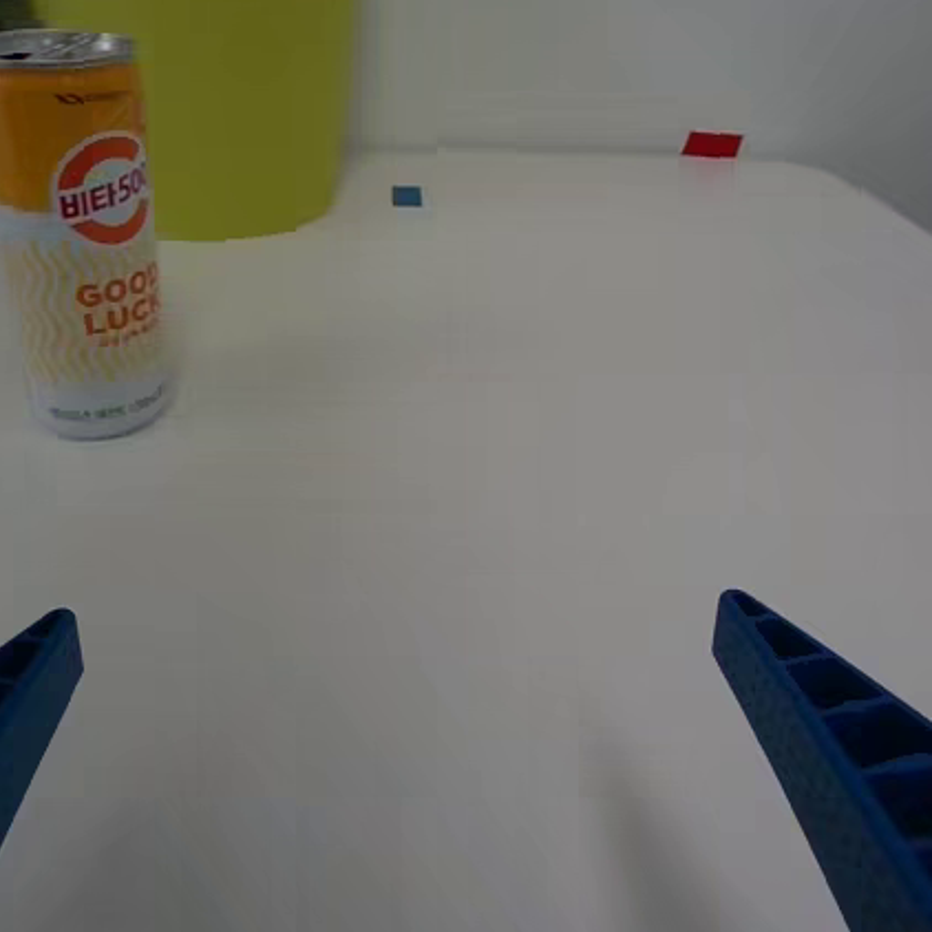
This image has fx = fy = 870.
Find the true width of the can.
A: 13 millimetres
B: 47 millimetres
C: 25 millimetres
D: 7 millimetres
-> B: 47 millimetres
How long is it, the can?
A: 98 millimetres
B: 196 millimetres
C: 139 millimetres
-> C: 139 millimetres
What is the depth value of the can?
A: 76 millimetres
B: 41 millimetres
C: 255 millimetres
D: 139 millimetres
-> C: 255 millimetres
